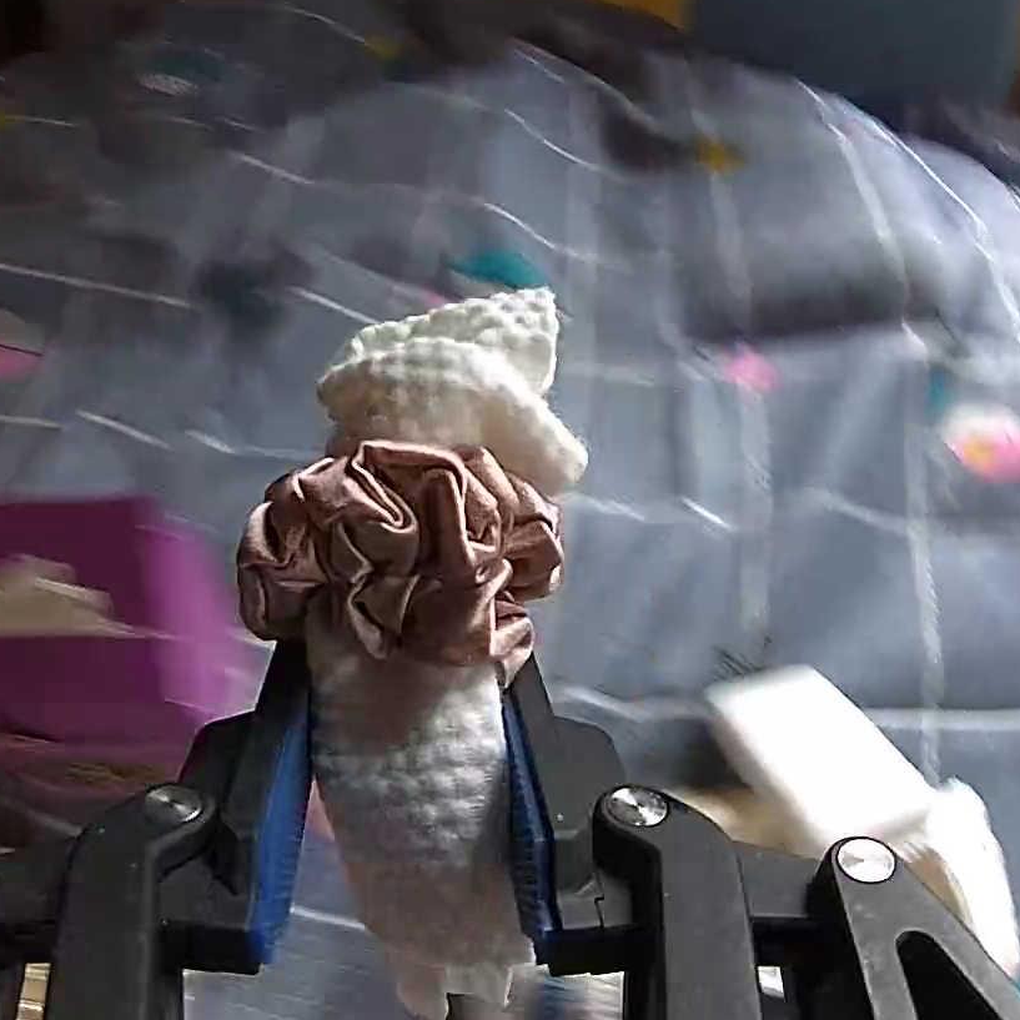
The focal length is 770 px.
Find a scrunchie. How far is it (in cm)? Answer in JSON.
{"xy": [421, 551], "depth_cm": 10.1}
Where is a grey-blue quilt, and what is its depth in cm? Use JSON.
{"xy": [893, 426], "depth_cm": 34.9}
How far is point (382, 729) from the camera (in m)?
0.098
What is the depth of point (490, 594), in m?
0.099
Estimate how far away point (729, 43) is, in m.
0.625
